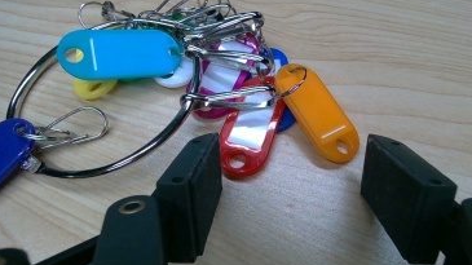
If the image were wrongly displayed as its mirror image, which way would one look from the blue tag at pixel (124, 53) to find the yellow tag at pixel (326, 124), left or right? left
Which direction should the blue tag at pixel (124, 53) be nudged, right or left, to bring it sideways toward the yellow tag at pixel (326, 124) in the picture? right
